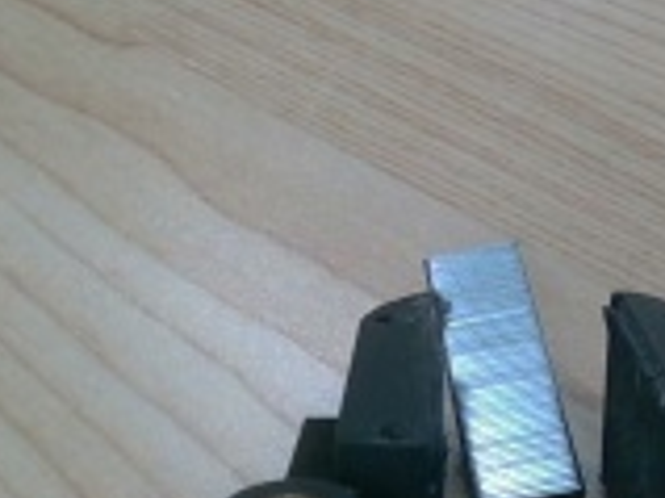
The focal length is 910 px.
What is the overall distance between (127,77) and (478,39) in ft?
0.198

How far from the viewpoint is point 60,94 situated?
0.165 m

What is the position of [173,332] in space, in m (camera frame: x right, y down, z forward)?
(-0.022, 0.012, 0.130)

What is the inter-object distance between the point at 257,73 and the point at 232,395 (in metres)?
0.062

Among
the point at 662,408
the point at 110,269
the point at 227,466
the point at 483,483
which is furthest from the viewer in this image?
the point at 110,269

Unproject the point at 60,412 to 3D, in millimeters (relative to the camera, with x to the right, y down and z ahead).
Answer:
(-36, 22, 125)

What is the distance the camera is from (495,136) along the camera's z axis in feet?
0.464

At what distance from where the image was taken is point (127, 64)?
16.7 centimetres

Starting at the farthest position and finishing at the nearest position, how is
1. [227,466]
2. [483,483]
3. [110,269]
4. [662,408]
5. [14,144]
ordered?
[14,144] → [110,269] → [227,466] → [483,483] → [662,408]

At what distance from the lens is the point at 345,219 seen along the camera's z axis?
137 mm

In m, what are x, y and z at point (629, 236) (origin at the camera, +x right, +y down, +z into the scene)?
(0.042, -0.002, 0.125)

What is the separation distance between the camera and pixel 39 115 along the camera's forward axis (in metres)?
0.163

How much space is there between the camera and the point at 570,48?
0.493ft

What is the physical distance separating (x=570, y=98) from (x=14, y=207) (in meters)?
0.089

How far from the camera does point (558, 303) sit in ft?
0.392

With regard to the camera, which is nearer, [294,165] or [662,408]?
[662,408]

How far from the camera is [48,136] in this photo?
0.159 m

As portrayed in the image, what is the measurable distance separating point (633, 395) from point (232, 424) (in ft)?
0.185

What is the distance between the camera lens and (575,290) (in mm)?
122

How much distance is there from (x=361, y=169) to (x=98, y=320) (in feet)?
0.146

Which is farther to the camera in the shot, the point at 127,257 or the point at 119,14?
the point at 119,14

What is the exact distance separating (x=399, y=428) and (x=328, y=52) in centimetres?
10.0

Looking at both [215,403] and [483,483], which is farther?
[215,403]
